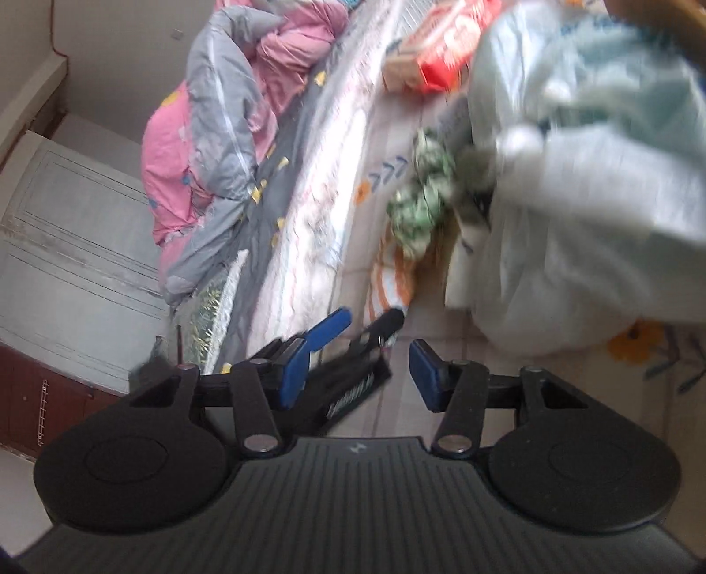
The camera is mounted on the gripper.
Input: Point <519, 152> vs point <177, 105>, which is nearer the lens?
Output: point <519, 152>
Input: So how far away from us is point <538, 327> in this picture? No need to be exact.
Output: roughly 0.15 m
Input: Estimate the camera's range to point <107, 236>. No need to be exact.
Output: roughly 2.17 m
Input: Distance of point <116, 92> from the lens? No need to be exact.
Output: roughly 2.17 m
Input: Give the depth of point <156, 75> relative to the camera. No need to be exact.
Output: roughly 2.08 m
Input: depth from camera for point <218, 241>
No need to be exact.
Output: roughly 0.96 m
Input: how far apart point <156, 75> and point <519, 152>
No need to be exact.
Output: roughly 3.11 m
